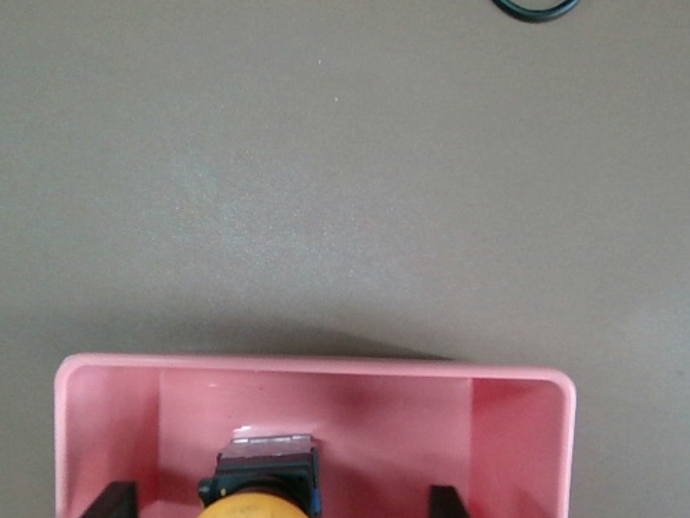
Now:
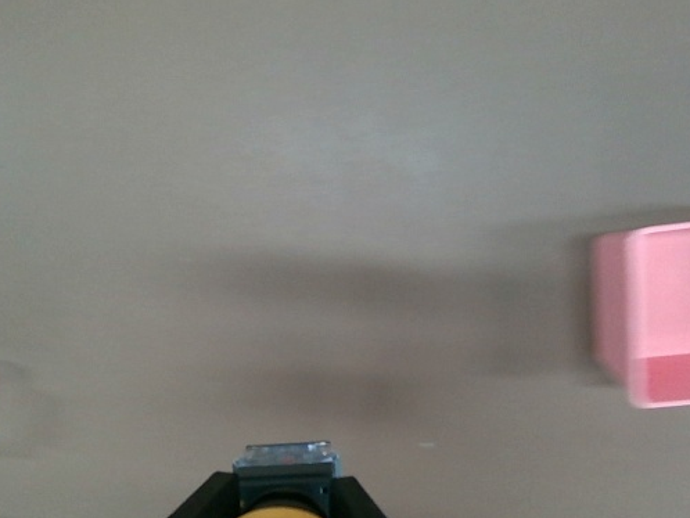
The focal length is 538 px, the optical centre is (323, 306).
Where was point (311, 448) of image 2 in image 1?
moved
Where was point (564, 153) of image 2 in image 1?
[121, 215]
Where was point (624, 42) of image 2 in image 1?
[230, 54]
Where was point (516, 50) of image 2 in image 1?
[56, 36]
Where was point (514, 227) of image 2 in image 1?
[27, 328]
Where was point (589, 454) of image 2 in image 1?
out of view
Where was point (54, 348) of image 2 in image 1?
out of view
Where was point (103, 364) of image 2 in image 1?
out of view
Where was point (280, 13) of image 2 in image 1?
out of view
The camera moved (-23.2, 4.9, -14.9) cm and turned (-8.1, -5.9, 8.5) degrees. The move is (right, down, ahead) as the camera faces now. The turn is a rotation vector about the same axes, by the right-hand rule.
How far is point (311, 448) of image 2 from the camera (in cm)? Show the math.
Match in image 1: it moved, so can't triangulate
Depth ≈ 19.0 cm
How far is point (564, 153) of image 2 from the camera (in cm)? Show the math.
Match in image 1: (121, 215)
Lens distortion: small
With the camera's turn undone = (121, 215) rotated by (8.1, 5.9, -8.5) degrees = (160, 166)
Disparity in x = 160 - 564 = -404 px
Pixels from centre = 160 - 323 = -163 px
Depth = (focal length · move right - pixels from centre · move ahead) / disparity = (538 · (-23.2) - (-163) · (-14.9)) / (-404) = (-12481.6 - 2428.7) / (-404) = -14910.3 / (-404) = 36.9 cm
